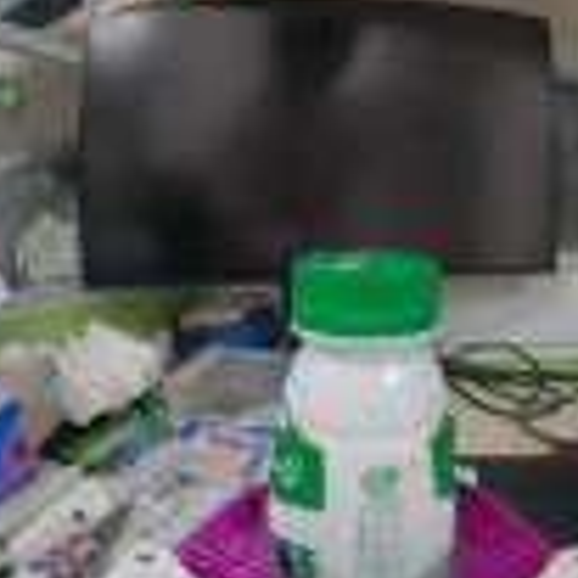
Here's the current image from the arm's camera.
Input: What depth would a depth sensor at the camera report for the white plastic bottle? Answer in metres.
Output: 0.102
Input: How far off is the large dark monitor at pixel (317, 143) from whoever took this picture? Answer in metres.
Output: 0.515
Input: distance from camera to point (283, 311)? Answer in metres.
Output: 0.666
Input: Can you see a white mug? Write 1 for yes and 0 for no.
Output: 0
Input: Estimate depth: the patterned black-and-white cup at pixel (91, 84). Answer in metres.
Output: not found
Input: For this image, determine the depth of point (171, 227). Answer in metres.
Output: 0.534
